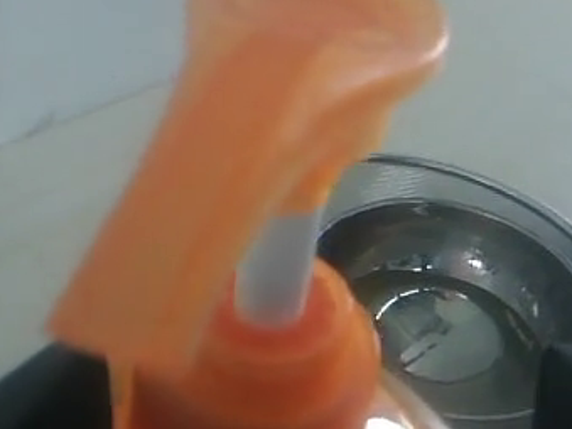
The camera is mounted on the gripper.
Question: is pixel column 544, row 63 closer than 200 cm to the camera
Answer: yes

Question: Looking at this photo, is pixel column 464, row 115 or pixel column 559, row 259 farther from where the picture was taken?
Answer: pixel column 464, row 115

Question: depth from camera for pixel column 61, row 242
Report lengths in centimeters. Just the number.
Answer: 49.7

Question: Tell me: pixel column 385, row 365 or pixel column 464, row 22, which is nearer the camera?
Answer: pixel column 385, row 365

